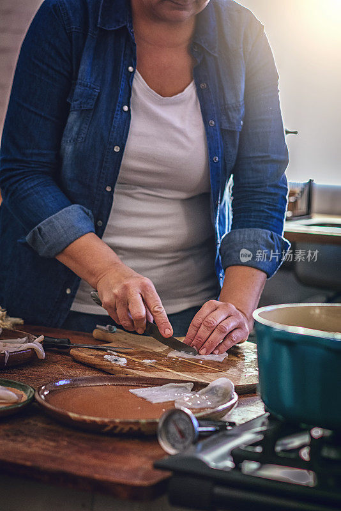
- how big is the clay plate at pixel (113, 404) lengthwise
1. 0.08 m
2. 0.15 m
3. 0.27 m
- 3.
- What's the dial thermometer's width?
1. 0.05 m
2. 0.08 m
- 1.
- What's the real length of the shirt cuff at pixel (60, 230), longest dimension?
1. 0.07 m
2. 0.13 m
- 2.
